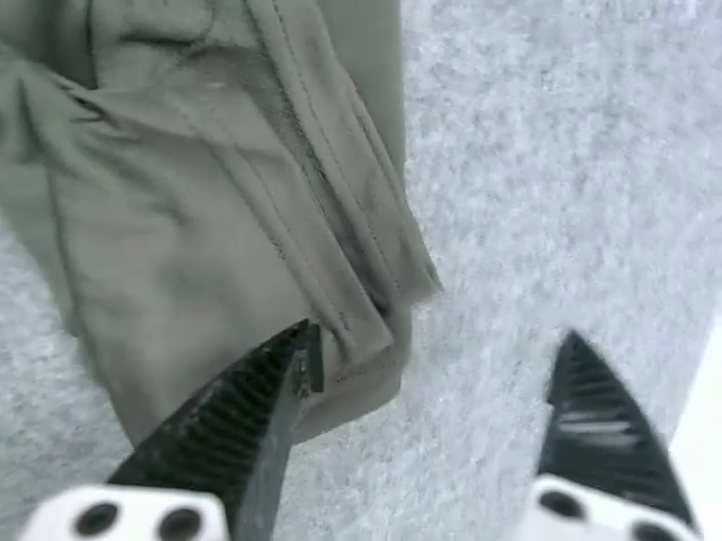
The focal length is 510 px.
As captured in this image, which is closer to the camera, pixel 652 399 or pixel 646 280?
pixel 646 280

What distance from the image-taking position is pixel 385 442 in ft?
0.87

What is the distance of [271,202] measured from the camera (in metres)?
0.16

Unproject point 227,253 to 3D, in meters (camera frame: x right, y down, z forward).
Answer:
(-0.039, -0.003, 0.156)

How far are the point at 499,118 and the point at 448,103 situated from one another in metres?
0.03

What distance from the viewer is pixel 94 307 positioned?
139 millimetres

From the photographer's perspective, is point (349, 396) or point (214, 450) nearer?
point (214, 450)

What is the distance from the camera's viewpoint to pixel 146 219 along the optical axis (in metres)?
0.14

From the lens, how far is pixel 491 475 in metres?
0.33

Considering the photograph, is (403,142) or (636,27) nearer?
(403,142)

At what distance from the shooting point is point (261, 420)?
9.5 centimetres

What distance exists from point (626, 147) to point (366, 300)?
0.538 ft

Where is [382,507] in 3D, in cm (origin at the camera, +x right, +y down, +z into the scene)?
(1.6, 13.7, 28.9)

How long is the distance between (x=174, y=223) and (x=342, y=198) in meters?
0.06

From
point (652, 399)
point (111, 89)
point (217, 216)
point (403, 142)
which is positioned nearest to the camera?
point (111, 89)

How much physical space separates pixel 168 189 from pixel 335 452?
0.16m

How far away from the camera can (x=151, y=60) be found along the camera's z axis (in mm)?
133

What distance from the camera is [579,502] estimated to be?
0.07 m

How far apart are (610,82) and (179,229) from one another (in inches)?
7.90

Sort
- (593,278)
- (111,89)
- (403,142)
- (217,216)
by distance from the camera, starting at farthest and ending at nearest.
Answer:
(593,278) > (403,142) > (217,216) > (111,89)

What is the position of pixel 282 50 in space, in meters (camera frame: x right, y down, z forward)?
(-0.021, -0.062, 0.149)

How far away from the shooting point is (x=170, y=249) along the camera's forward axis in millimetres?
148
